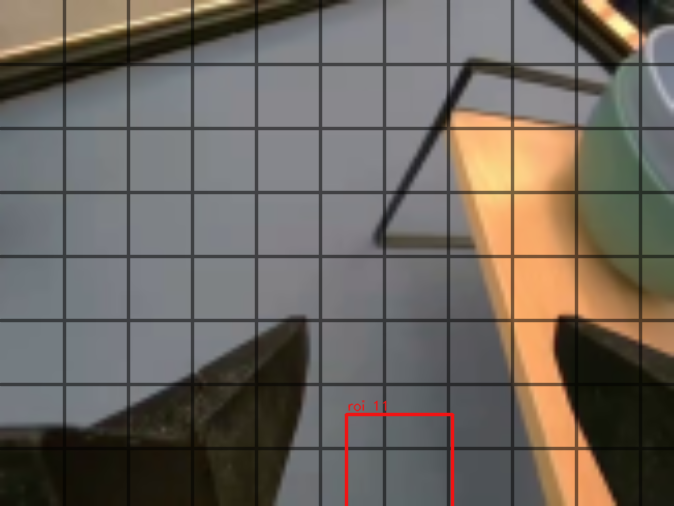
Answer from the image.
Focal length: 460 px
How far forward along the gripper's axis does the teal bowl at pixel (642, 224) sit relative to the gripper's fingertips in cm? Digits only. 10.2
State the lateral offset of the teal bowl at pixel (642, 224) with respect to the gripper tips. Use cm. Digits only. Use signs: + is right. 10.2
